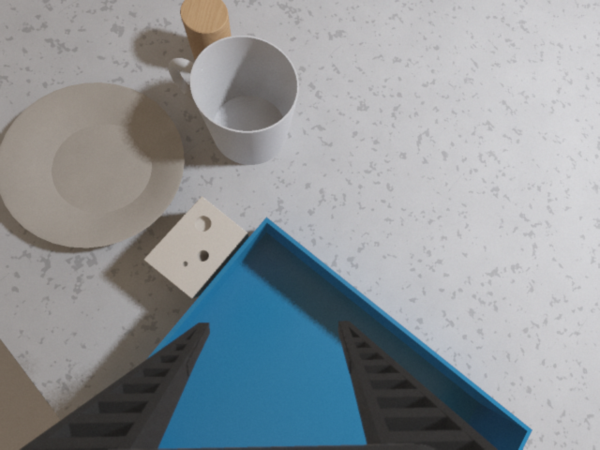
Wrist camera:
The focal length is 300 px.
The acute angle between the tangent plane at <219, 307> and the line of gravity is 90 deg.
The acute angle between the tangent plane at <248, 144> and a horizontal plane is 87 deg.
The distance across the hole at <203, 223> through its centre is 0.014 m.
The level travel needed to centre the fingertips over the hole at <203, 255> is 0.073 m.
